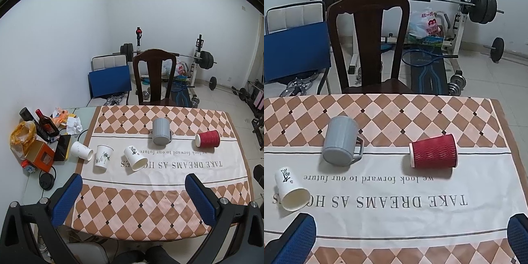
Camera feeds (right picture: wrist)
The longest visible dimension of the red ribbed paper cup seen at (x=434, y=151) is 11.3 cm.
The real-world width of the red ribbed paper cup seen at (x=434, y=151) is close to 8.1 cm.
